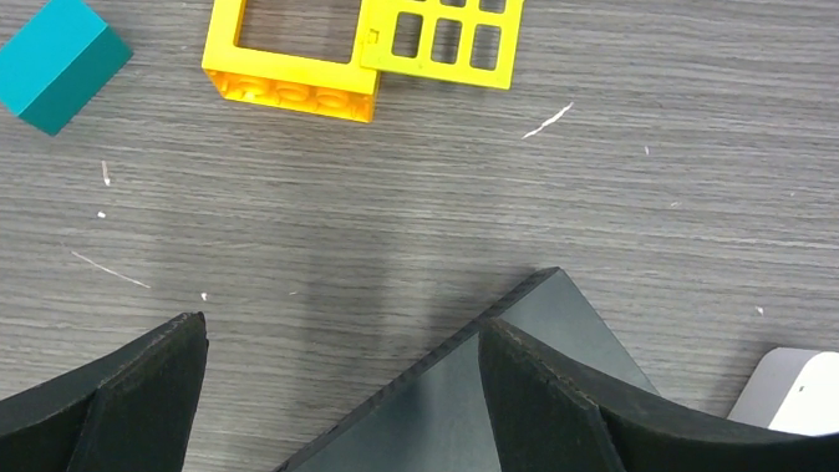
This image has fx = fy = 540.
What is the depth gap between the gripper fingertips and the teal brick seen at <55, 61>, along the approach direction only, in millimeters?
About 108 mm.

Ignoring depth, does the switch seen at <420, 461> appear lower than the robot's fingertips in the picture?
Yep.

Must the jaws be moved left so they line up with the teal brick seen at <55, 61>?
Yep.

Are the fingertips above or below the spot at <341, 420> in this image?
In the image, the fingertips are above the spot at <341, 420>.

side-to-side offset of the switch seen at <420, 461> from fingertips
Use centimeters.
My estimate is 2.7 cm to the right.

